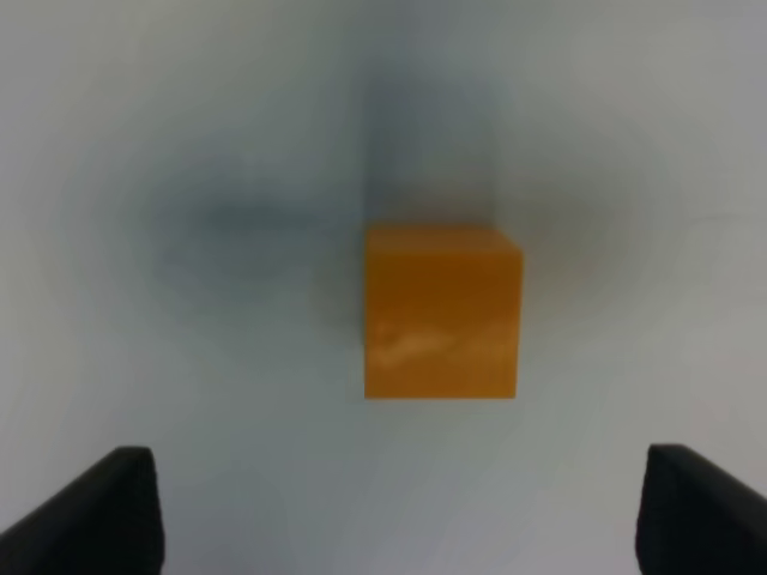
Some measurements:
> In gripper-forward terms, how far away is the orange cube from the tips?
about 6.5 cm
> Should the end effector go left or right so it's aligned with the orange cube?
right
